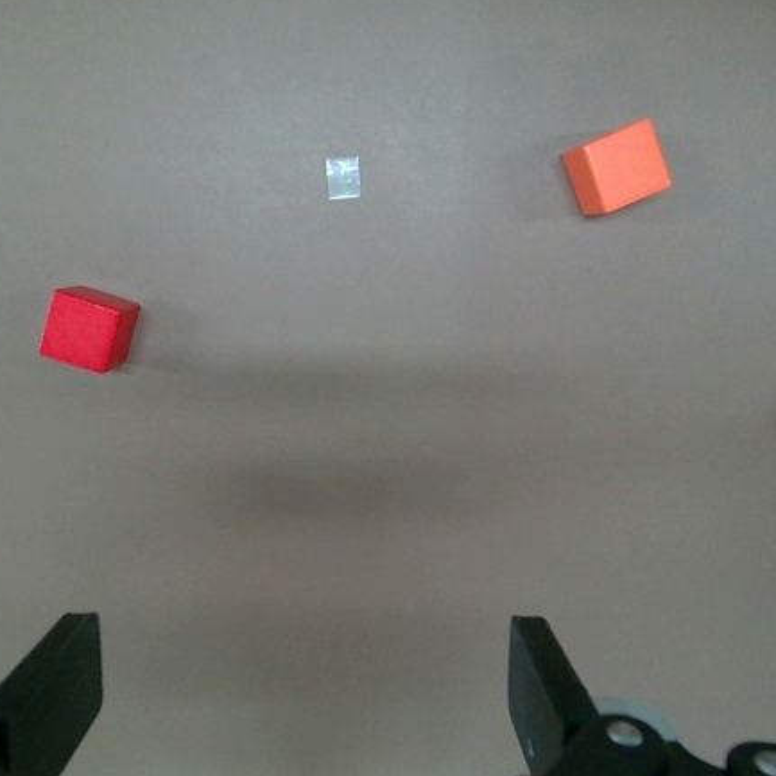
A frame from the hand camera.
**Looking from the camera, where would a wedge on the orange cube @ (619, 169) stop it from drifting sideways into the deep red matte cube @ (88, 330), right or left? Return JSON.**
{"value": "left"}

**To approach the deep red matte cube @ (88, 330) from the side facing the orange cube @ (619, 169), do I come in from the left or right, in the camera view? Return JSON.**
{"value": "right"}

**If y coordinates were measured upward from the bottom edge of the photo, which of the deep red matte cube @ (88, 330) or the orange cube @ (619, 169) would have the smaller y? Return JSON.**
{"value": "the deep red matte cube"}

